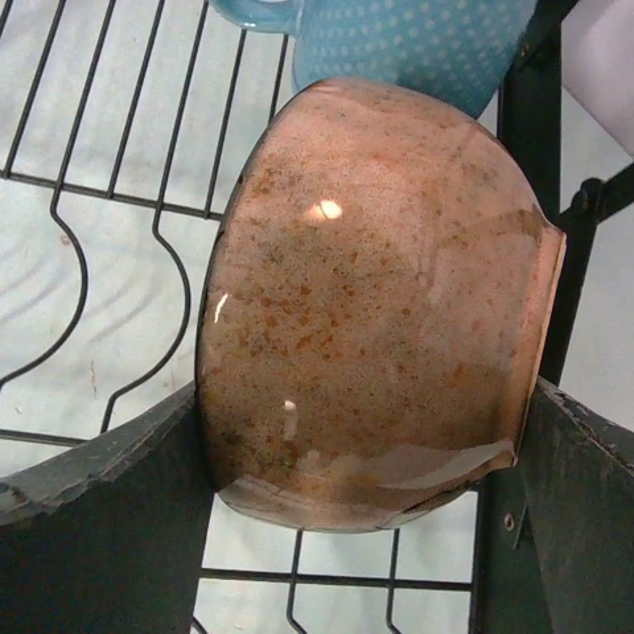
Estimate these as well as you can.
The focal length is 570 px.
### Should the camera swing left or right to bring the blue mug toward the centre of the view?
right

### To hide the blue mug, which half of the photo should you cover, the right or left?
right

